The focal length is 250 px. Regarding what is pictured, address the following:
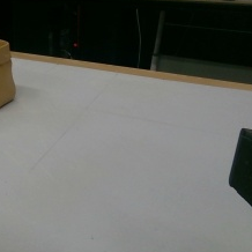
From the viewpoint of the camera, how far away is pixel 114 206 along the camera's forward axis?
0.192m

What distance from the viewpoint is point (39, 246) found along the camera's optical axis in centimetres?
15.5

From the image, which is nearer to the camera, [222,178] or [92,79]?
[222,178]

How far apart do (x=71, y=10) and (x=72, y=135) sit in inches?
76.46

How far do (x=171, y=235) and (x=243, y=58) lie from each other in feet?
5.622

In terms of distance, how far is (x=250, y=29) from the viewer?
160.5 centimetres

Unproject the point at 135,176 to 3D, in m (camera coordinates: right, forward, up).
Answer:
(0.008, 0.223, -0.044)

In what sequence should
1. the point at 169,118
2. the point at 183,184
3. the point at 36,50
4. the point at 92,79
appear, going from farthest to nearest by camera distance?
1. the point at 36,50
2. the point at 92,79
3. the point at 169,118
4. the point at 183,184

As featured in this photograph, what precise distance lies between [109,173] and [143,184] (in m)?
0.031

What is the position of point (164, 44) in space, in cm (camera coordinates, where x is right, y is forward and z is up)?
(24.7, 172.2, 53.8)

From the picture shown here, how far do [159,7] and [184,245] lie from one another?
106.1cm

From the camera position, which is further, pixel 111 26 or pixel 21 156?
pixel 111 26

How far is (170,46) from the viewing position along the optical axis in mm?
1730

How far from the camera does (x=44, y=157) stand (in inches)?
9.10

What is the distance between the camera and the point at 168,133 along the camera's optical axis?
290mm

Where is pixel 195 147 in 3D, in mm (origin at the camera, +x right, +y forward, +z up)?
(70, 271, -22)

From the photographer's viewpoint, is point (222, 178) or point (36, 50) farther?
point (36, 50)

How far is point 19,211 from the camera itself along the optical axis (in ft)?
0.578

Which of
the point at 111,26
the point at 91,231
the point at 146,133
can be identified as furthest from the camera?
the point at 111,26

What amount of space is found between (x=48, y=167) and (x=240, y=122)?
235 millimetres

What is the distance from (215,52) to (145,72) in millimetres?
1339

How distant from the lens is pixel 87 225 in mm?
173

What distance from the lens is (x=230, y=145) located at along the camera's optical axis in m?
0.281
